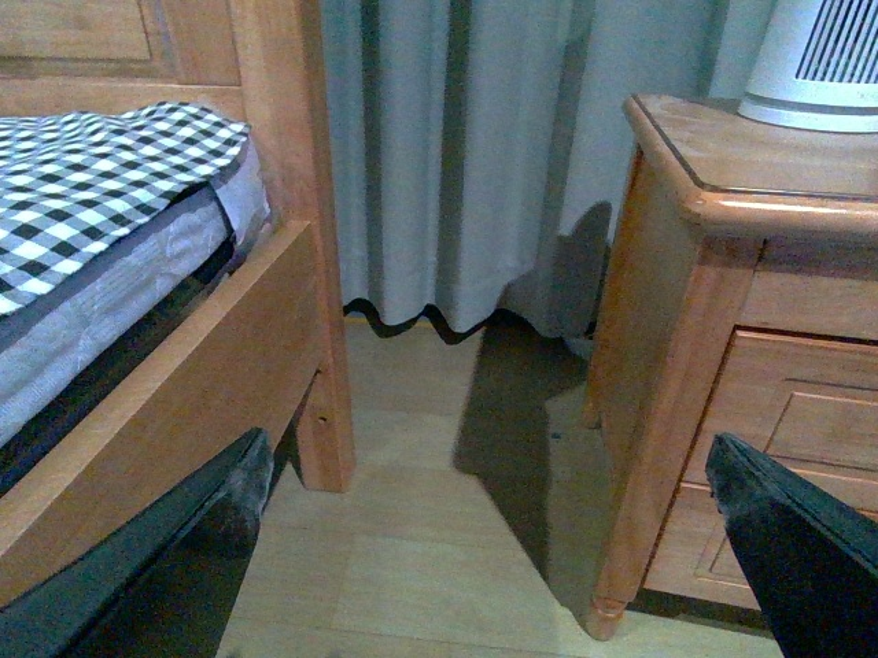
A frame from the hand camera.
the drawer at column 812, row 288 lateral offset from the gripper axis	23.1 cm right.
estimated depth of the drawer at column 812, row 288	34.7 cm.
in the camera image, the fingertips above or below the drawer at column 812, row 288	Below.
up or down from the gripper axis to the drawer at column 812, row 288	Down.
